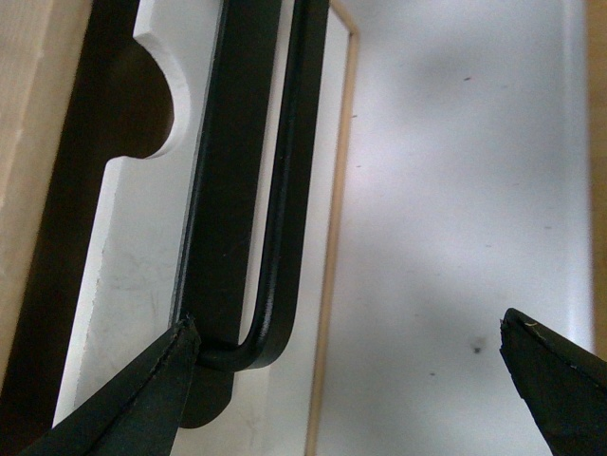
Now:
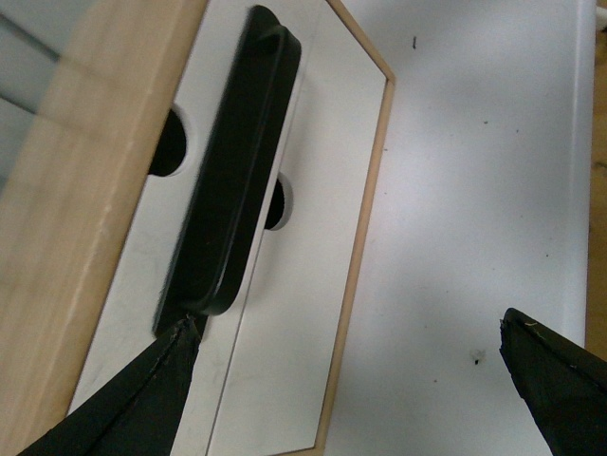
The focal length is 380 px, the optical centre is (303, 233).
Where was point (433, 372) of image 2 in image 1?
[429, 365]
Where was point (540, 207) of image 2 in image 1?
[535, 173]
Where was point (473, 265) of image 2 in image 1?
[465, 243]
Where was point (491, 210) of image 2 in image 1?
[480, 179]
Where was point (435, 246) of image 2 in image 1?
[420, 223]
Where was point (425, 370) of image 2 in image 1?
[419, 362]
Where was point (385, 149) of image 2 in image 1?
[353, 115]
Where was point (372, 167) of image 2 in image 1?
[341, 137]
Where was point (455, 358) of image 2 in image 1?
[452, 348]
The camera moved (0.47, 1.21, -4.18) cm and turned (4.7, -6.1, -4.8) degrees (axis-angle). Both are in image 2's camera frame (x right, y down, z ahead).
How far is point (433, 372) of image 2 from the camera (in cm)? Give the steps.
In image 1: (429, 365)
Lens distortion: small
With the camera's turn undone = (429, 365) rotated by (-4.7, 6.1, 4.8) degrees = (467, 420)
Shift in y = 420 - 372 = 48 px
Pixels from centre = 420 - 233 = 187 px
Depth = (focal length * move down - pixels from centre * move ahead) / shift = (380 * 1.21 - 187 * (-4.18)) / 48 = (459.8 - (-781.66)) / 48 = 1241.46 / 48 = 25.9 cm
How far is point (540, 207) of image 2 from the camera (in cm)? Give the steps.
In image 1: (535, 173)
Lens distortion: small
With the camera's turn undone = (535, 173) rotated by (-4.7, 6.1, 4.8) degrees = (596, 224)
Shift in x = 596 - 540 = 56 px
Pixels from centre = 596 - 303 = 293 px
Depth = (focal length * move right - pixels from centre * move ahead) / shift = (380 * 0.47 - 293 * (-4.18)) / 56 = (178.6 - (-1224.74)) / 56 = 1403.34 / 56 = 25.1 cm
